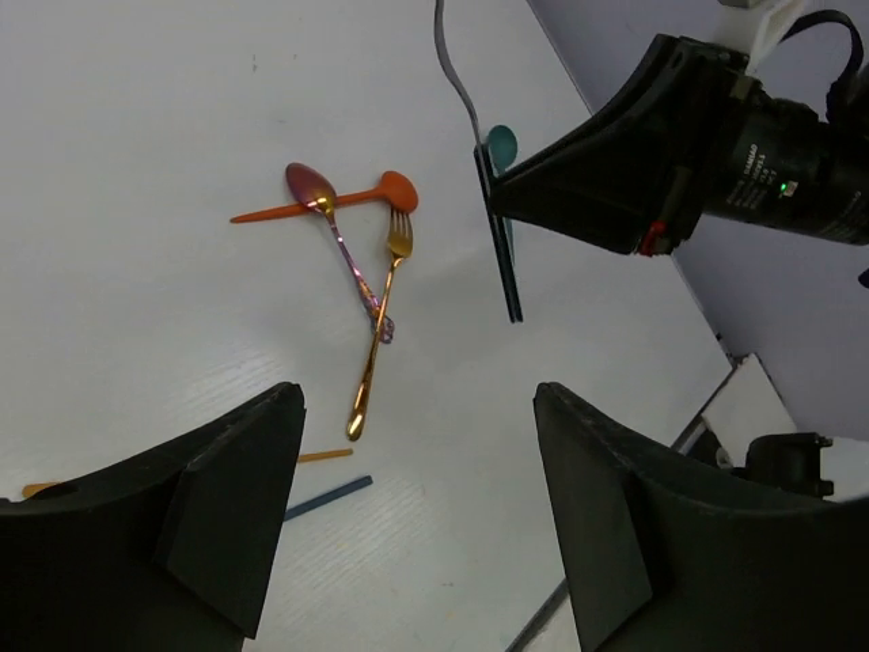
The orange spoon seen at (394, 189) sits on which side of the fingers, left or right? Pretty sure it's left.
Compute the distance between the fingertips and the gold fork seen at (399, 241). Round it. Estimated at 31 centimetres.
you're the gripper. is the iridescent pink spoon seen at (312, 190) less than 20 centimetres from your fingertips? no
